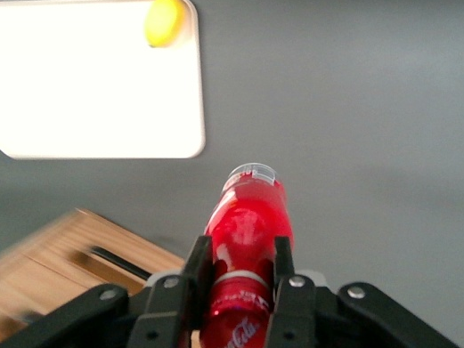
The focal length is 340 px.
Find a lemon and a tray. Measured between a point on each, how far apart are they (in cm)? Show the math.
Lemon: pixel (165, 20), depth ≈ 50.2 cm
Tray: pixel (7, 141), depth ≈ 60.2 cm
Difference in the image plane ≈ 35.7 cm
Depth difference = 60.2 - 50.2 = 10.0 cm
Distance = √(difference in the image plane² + depth difference²) = √(35.7² + 10.0²) = 37.1 cm
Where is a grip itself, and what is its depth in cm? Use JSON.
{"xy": [237, 271], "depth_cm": 13.8}
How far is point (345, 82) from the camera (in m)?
0.549
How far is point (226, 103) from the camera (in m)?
0.567
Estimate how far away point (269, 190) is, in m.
0.213
